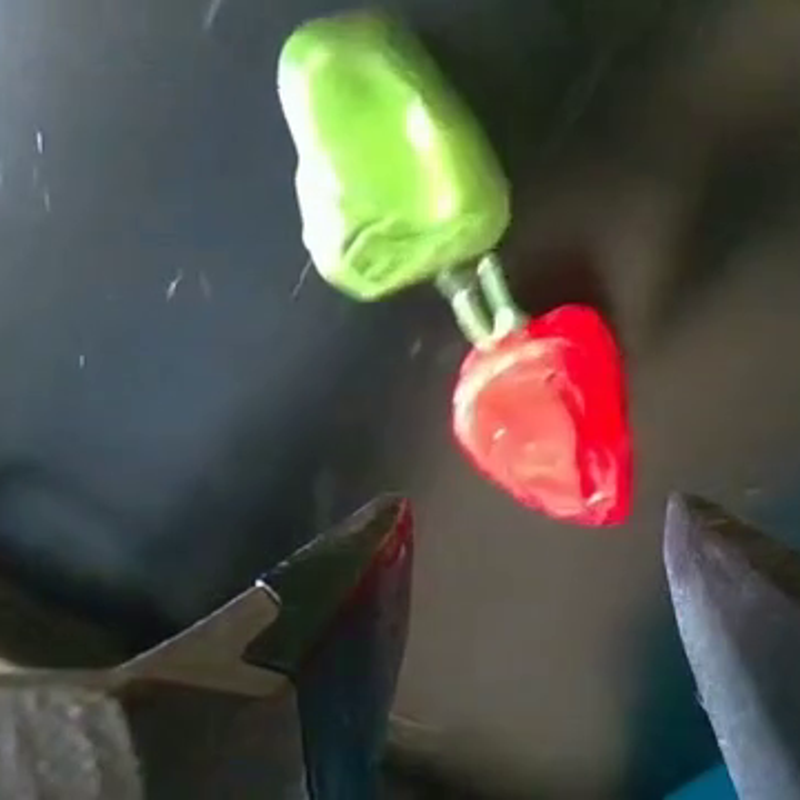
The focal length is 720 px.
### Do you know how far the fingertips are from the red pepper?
0.021 meters

